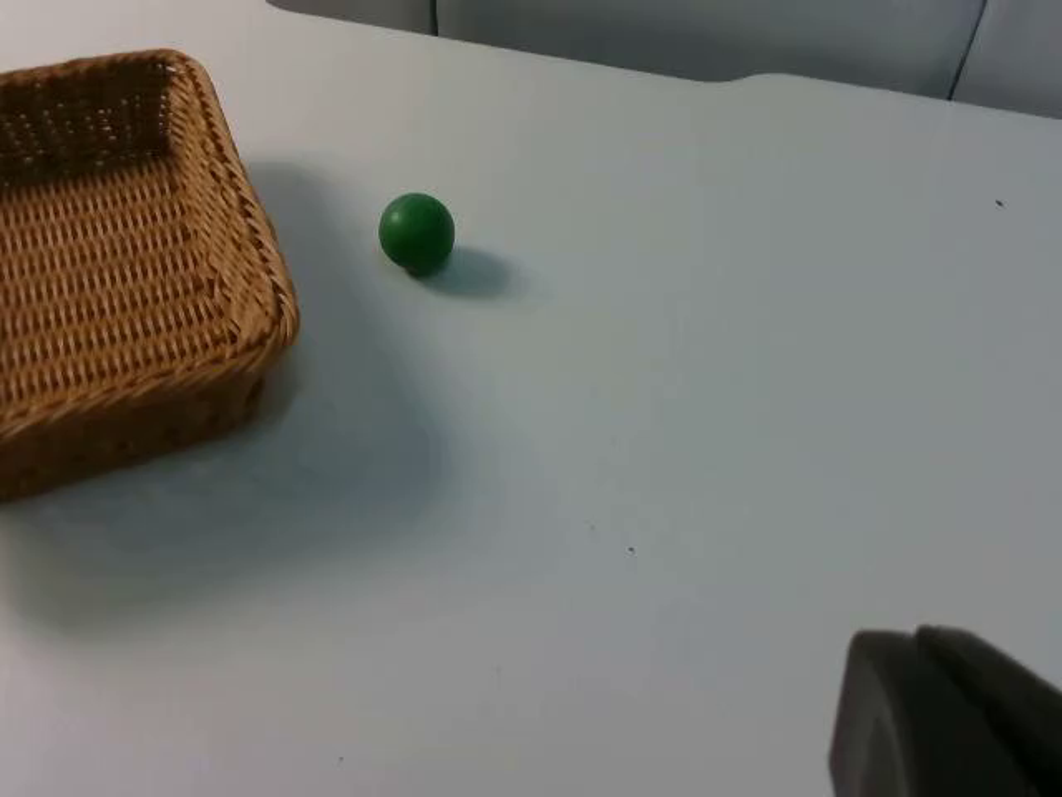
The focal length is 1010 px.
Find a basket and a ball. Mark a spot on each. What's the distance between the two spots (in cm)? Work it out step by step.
Basket: pixel (150, 311), depth ≈ 54.8 cm
Ball: pixel (415, 223), depth ≈ 56.2 cm
Difference in the image plane ≈ 15.0 cm
Depth difference = 56.2 - 54.8 = 1.4 cm
Distance = sqrt(difference in the image plane^2 + depth difference^2) = sqrt(15.0^2 + 1.4^2) = 15.1 cm
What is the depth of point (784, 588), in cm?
45.0
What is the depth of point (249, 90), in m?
0.71
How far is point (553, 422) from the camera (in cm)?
51.3
